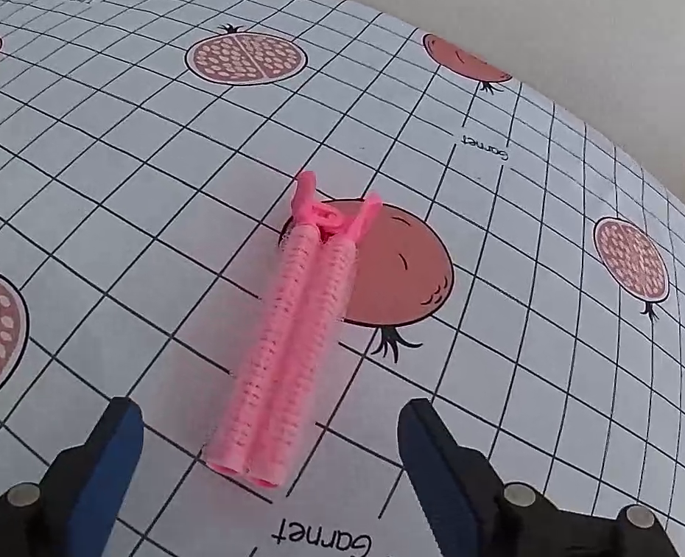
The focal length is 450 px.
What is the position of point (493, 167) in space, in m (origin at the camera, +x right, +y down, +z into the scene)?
(0.085, -0.060, 0.236)

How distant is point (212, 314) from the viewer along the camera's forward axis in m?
0.150

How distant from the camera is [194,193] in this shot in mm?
175

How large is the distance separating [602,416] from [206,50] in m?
0.280

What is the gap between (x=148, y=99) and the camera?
0.199 metres

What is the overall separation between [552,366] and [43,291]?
20.3 centimetres

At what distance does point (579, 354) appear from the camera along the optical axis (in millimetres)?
185

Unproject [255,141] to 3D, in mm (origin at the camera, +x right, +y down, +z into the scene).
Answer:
(-38, -63, 199)

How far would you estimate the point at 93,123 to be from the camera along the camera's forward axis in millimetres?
183

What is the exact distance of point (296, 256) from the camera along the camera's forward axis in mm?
143

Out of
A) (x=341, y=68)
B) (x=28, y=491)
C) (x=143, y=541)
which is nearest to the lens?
(x=28, y=491)

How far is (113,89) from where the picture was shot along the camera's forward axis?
0.651ft

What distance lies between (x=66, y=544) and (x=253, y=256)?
0.410ft

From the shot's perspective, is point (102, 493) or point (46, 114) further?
point (46, 114)

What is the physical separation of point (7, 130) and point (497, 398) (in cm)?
25.1

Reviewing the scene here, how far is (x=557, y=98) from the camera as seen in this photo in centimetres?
35.1

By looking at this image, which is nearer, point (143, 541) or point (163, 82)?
point (143, 541)

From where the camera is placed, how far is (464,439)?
0.151 meters

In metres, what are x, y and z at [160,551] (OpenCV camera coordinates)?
(-0.049, 0.079, 0.106)

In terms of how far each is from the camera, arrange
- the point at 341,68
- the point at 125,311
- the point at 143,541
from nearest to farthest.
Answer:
1. the point at 143,541
2. the point at 125,311
3. the point at 341,68

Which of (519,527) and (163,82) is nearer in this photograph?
(519,527)

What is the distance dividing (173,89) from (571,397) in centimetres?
23.7

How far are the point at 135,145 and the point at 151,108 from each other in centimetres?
2.8
